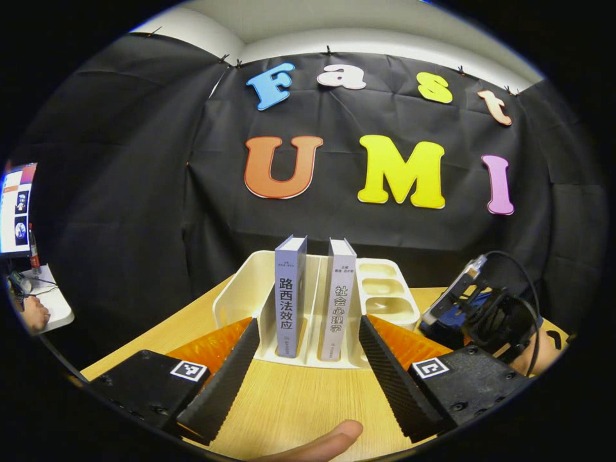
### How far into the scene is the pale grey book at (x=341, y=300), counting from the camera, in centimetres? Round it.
29 centimetres

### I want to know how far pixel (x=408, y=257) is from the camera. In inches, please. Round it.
27 inches

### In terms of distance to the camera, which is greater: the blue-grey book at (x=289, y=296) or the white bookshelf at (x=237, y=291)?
The white bookshelf

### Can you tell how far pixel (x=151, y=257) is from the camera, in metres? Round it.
0.61 metres

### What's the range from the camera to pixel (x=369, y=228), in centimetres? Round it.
70 centimetres

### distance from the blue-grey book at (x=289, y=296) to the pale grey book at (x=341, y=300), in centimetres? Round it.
8 centimetres

